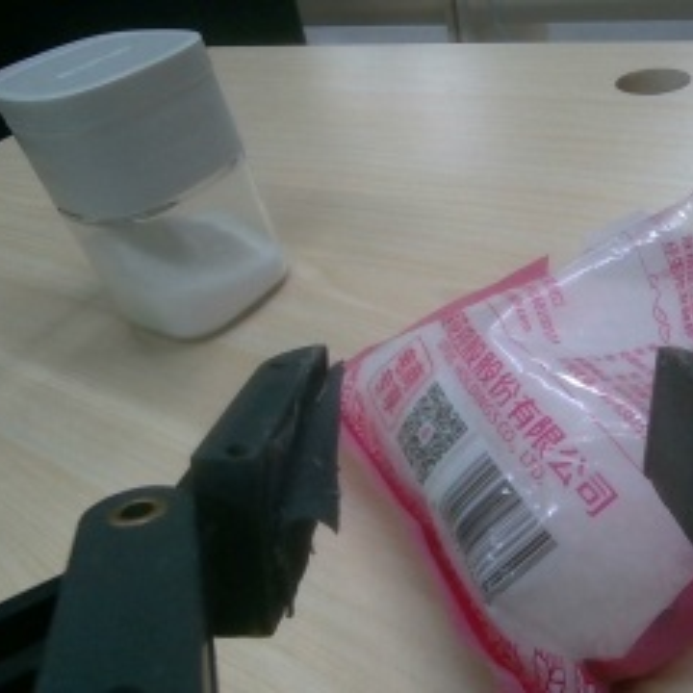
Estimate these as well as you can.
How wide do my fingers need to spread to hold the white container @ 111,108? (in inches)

About 3.1 in

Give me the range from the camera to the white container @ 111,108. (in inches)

About 8.7 in

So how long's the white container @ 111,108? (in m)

About 0.141 m

